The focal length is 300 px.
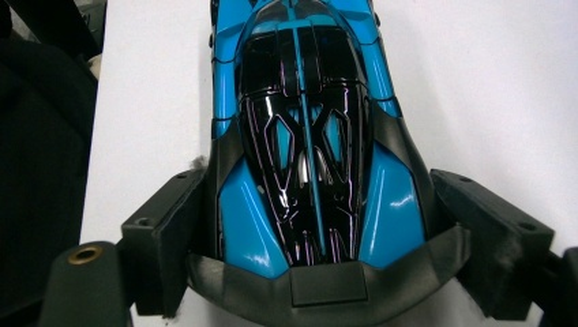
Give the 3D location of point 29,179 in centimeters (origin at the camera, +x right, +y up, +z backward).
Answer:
(-16.8, -1.0, -19.1)

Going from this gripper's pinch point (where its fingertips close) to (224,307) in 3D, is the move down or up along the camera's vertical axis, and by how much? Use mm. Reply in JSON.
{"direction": "down", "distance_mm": 23}

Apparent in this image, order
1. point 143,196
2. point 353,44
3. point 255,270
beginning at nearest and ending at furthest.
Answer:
point 255,270
point 353,44
point 143,196

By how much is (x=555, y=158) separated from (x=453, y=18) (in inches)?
3.00

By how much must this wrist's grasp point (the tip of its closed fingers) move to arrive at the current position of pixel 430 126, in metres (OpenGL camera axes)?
(0.047, 0.021, -0.004)

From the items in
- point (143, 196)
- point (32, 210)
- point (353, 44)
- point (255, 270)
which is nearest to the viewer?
point (255, 270)

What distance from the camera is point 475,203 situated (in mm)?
67

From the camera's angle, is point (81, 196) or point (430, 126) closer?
point (430, 126)

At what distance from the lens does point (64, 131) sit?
213 mm

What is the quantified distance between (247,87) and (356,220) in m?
0.048

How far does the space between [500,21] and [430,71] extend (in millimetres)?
46

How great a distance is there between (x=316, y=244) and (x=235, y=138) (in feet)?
0.120

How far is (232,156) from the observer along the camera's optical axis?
80 millimetres

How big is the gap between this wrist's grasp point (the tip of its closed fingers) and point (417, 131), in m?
0.046

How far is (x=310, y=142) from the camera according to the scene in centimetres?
7.7

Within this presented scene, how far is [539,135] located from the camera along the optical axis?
4.36 inches

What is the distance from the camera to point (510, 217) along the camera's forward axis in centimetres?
6.1

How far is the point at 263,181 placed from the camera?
7.6 cm

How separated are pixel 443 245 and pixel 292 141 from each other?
0.140ft

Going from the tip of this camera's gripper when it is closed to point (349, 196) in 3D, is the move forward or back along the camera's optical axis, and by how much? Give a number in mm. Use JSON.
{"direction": "back", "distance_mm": 39}

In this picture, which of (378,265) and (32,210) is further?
(32,210)

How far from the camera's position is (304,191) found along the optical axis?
73 millimetres

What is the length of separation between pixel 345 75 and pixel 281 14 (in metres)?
0.032

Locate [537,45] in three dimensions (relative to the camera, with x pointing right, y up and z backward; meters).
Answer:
(0.108, 0.051, -0.128)

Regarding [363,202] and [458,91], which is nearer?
[363,202]

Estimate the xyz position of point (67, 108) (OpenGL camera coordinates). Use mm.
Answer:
(-172, 43, -228)

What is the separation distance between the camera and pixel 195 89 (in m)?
0.135
